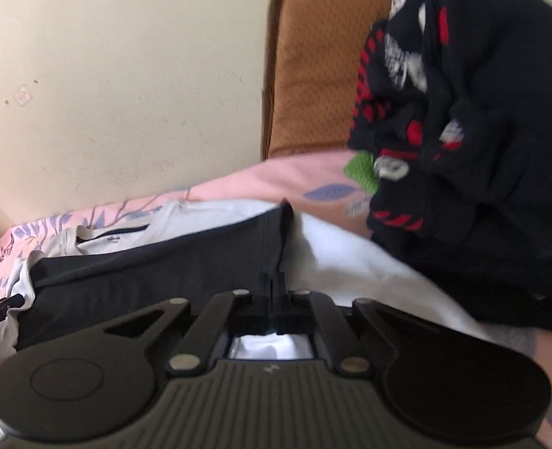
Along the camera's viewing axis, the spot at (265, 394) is 4.8 centimeters out.
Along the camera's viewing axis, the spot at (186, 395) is 4.6 centimeters out.
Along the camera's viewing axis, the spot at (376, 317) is 7.8 centimeters out.
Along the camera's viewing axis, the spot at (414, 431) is 3.6 centimeters out.
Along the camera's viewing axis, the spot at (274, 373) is 5.5 centimeters out.
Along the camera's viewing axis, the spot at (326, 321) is 7.7 centimeters out.
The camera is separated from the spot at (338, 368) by 5.5 centimeters.
